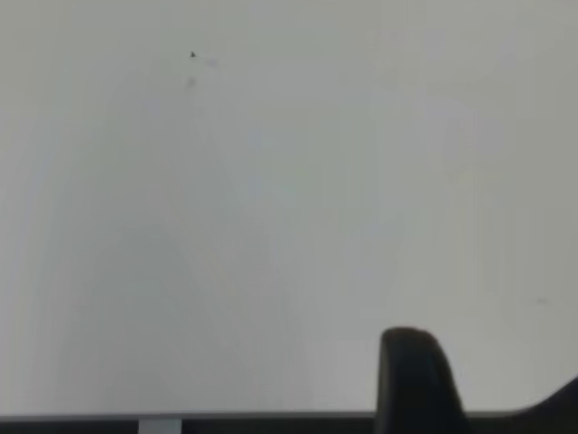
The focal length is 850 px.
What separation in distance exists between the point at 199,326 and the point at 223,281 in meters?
0.030

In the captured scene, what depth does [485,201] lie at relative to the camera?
0.533 m

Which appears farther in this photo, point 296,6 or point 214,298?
point 296,6

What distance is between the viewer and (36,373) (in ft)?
1.585

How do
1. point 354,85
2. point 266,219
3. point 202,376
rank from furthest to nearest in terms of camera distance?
1. point 354,85
2. point 266,219
3. point 202,376

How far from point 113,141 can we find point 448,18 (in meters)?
0.244

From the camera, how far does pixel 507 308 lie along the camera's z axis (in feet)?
1.654

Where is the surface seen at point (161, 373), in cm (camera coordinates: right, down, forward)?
(-7.2, 8.9, 48.4)

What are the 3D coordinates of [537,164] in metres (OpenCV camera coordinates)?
(0.156, -0.033, 0.543)

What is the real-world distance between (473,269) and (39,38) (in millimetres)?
327

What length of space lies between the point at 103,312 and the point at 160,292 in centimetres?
3.5

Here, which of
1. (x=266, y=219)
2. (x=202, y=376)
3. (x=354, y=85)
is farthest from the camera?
(x=354, y=85)

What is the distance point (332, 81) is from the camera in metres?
0.568

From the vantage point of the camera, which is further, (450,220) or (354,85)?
(354,85)

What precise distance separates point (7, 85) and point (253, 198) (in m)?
0.185

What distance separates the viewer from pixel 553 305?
50.6cm

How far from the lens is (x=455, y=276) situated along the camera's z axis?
512mm

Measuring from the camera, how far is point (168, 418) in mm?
476

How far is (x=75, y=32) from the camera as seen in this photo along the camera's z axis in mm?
581

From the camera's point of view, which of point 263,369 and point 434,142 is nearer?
point 263,369

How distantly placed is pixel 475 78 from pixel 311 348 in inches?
8.48

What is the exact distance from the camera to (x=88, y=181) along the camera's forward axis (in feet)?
1.751

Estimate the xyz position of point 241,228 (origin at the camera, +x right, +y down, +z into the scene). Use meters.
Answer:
(-0.029, 0.007, 0.522)
